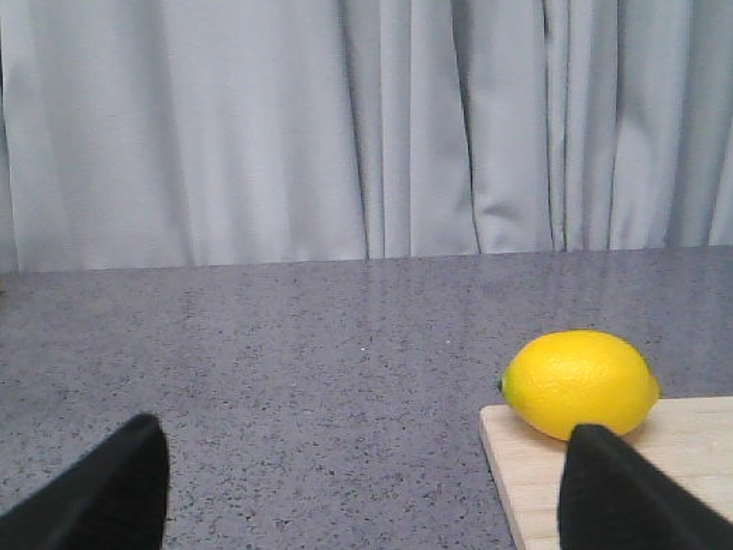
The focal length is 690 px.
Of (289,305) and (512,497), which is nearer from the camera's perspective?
(512,497)

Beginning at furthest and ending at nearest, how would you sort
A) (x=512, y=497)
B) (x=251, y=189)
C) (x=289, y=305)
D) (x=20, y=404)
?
(x=251, y=189)
(x=289, y=305)
(x=20, y=404)
(x=512, y=497)

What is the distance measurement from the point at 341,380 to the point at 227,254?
277 mm

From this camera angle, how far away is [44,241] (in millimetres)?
718

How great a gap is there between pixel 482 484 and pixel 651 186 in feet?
1.473

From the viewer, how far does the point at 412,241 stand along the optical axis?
0.743m

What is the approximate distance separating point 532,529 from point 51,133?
56.5 centimetres

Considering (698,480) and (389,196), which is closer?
(698,480)

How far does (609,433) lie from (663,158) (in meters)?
0.682

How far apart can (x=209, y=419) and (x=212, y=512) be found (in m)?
0.094

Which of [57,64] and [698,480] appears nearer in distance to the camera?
[698,480]

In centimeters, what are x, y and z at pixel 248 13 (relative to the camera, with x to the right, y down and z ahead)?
(-11.0, -24.4, 65.1)

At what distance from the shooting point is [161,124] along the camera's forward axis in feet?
2.256

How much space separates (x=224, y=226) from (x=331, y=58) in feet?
0.679

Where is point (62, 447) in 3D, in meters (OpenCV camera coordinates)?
(-0.198, 0.113, 0.460)

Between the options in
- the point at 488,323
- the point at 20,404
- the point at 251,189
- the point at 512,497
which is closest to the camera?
the point at 512,497

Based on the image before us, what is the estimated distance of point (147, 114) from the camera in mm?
678

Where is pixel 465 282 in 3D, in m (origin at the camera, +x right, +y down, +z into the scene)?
(0.098, 0.008, 0.686)

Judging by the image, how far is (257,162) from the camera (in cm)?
70.9

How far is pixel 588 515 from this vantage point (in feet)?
0.343

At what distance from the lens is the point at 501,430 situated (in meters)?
0.432

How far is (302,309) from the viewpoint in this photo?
638mm

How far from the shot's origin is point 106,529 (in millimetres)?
89
